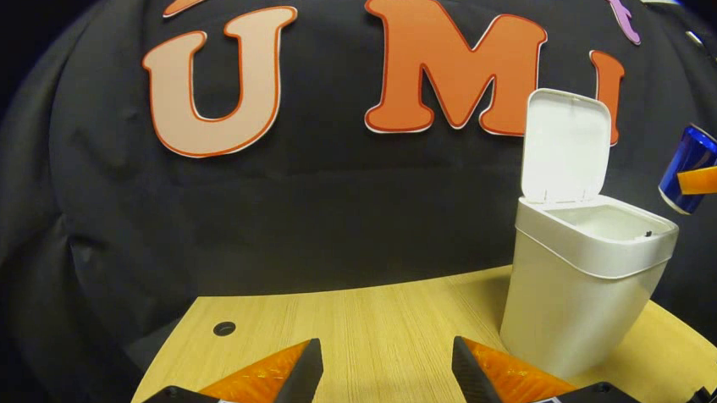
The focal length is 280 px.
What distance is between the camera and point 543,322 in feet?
0.848

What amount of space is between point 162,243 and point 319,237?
35.0cm

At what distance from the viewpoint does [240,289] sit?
1.758 ft

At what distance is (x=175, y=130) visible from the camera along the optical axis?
14.91 inches

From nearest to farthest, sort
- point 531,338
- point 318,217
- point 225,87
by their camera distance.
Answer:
point 531,338 < point 225,87 < point 318,217

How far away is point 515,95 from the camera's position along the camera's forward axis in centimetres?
42.4

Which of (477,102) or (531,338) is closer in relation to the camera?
(531,338)

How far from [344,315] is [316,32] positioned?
58.4 cm

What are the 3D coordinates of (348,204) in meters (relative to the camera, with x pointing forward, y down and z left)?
(0.483, 0.006, 0.018)

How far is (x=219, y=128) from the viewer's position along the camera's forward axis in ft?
1.292

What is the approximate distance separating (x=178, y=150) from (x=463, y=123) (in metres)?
0.509

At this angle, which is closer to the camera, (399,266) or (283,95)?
(283,95)

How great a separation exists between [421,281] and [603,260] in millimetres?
449

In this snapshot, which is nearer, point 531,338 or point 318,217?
point 531,338

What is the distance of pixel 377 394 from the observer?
0.296 meters

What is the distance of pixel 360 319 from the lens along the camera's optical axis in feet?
1.568

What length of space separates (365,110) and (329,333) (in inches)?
17.61

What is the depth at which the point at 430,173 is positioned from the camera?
47.3 cm

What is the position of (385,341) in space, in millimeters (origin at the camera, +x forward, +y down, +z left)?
(414, 278, -43)

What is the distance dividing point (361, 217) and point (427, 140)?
195 millimetres

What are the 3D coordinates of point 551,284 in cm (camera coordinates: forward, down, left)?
(24.9, 10.7, -22.9)

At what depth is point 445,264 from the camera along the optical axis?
0.563 m

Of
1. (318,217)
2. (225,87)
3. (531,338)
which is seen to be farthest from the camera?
(318,217)
